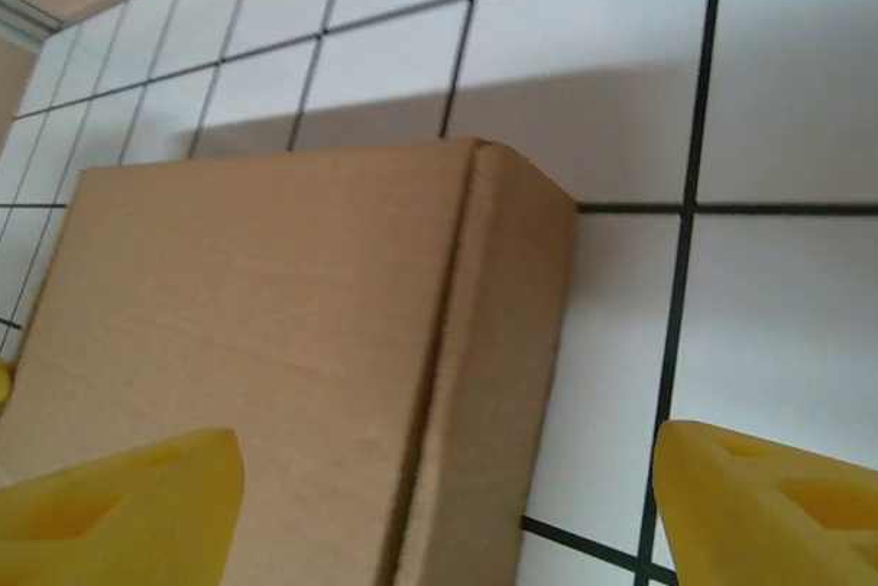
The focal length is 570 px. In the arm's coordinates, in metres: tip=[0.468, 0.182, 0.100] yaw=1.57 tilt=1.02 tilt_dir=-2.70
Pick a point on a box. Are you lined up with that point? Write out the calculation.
Box: at (349, 307)
Spot straight below the gripper: (625, 470)
Gap right in the image ≈ -0.053 m
Gap up in the image ≈ 0.043 m
Image right, in the arm's axes = (cos(yaw), sin(yaw)) = (cos(1.57), sin(1.57)) = (0.001, 1.000)
Image up, in the arm's axes = (-sin(yaw), cos(yaw)) = (-1.000, 0.001)
Move = gap right × image right + gap up × image up = -0.053 × (0.001, 1.000) + 0.043 × (-1.000, 0.001) = (-0.043, -0.053) m
Goal = tip + move = (0.468, 0.182) + (-0.043, -0.053) = (0.425, 0.129) m
Length of the move = √((-0.043)² + (-0.053)²) = 0.068 m
Lined up (within 0.02 m)? 0.068 ≥ 0.02, so no
